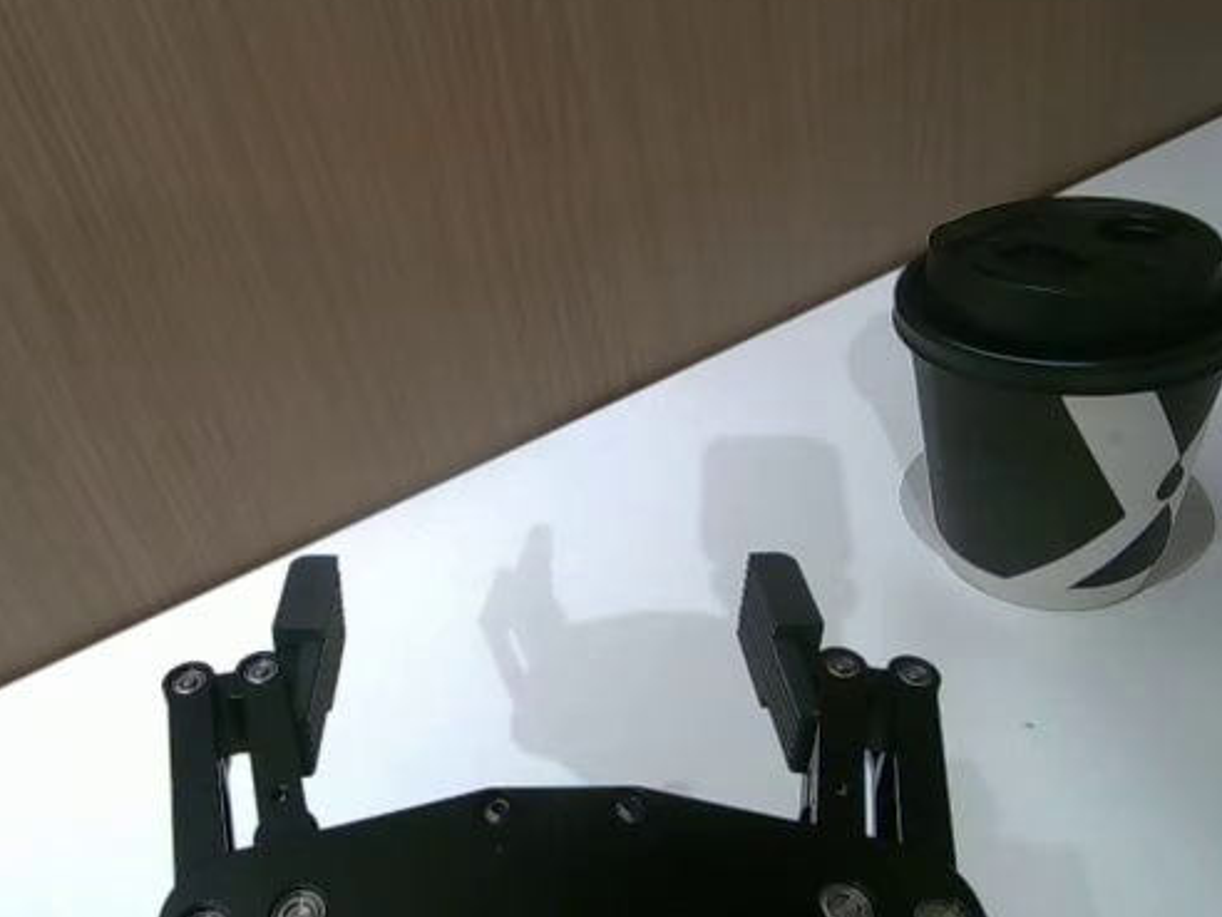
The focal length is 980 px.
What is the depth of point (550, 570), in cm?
35.9
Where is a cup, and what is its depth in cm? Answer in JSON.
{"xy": [1074, 329], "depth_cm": 24.1}
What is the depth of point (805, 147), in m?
0.451
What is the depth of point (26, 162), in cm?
31.0
